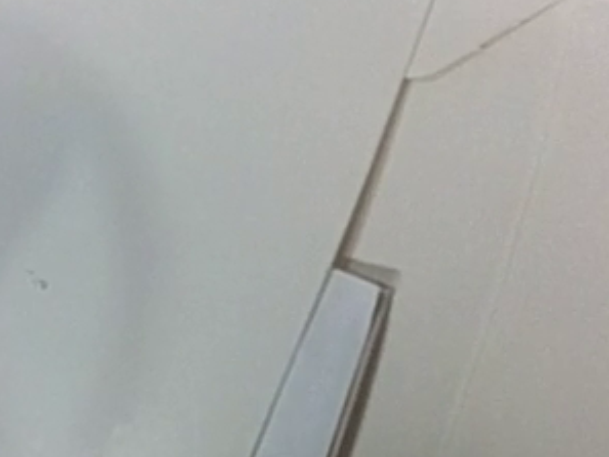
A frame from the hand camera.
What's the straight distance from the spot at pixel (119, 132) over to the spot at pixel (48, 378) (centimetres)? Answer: ~3.9 centimetres
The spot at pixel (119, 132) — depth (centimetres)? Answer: The depth is 9.2 centimetres.
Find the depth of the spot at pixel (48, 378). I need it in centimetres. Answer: It's about 9.9 centimetres away.
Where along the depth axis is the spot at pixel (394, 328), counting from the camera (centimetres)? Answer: Maybe 8.2 centimetres.
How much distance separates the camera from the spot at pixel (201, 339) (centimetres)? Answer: I'd estimate 9.0 centimetres.
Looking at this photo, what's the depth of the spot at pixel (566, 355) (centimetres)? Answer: Roughly 7.7 centimetres.
